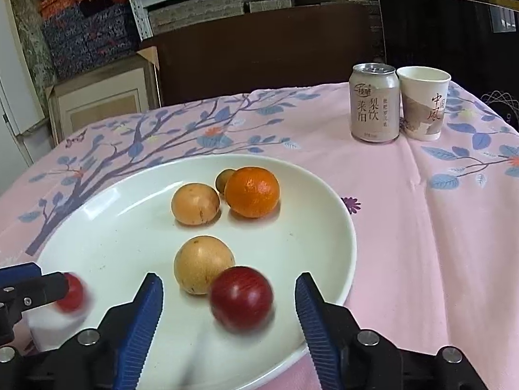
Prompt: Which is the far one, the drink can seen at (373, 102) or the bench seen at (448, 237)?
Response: drink can

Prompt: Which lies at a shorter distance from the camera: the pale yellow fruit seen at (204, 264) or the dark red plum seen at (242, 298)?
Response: dark red plum

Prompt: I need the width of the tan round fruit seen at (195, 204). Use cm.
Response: 4.5

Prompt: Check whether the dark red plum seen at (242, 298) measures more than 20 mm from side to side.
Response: yes

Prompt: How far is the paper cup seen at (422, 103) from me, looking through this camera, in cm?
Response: 29.1

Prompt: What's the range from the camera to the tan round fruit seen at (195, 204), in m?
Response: 0.260

